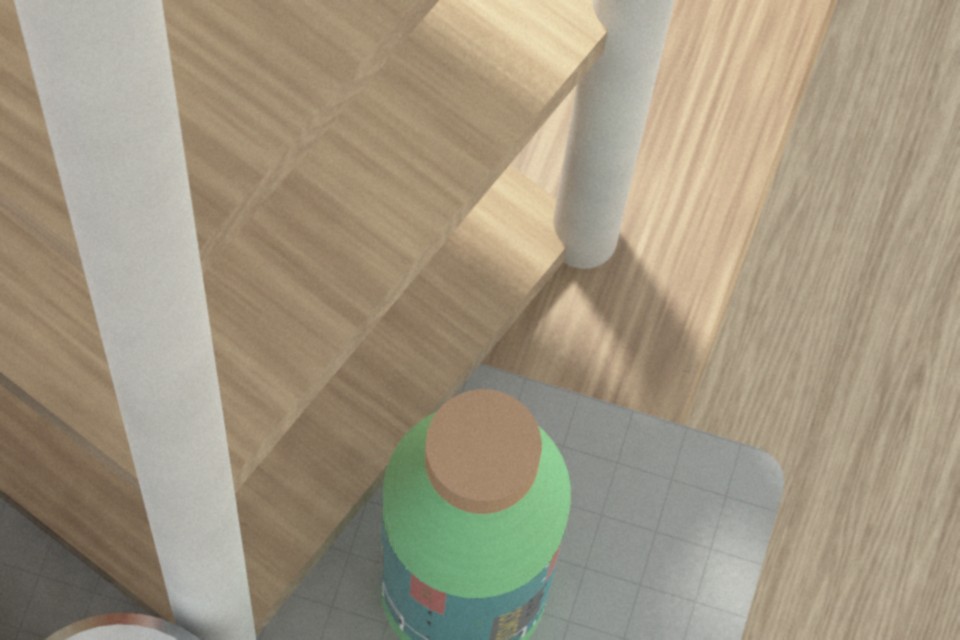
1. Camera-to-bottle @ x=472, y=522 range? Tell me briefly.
The depth of the bottle @ x=472, y=522 is 79.4cm.
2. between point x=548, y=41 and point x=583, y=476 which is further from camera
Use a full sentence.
Between point x=548, y=41 and point x=583, y=476, the one lying at greater depth is point x=583, y=476.
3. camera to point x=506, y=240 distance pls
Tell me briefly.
The distance between the lens and point x=506, y=240 is 94.7cm.
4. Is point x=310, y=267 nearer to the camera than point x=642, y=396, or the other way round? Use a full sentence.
Comparing point x=642, y=396 and point x=310, y=267, the smaller distance from the camera belongs to point x=310, y=267.
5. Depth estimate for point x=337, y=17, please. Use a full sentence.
Relative to the camera, point x=337, y=17 sits at a depth of 60.6cm.
